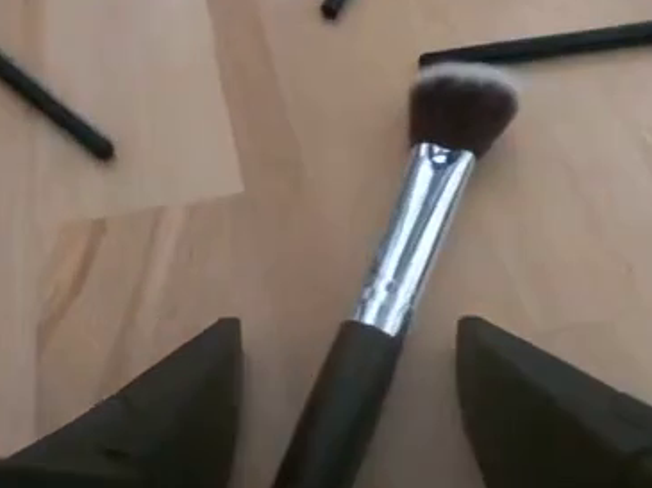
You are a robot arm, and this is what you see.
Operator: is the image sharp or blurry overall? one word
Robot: blurry
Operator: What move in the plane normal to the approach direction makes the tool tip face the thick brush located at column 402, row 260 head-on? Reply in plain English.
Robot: Correction is 0.3in right and 0.7in up.
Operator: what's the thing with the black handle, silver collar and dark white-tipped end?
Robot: a makeup brush
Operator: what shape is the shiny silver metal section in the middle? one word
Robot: cylindrical
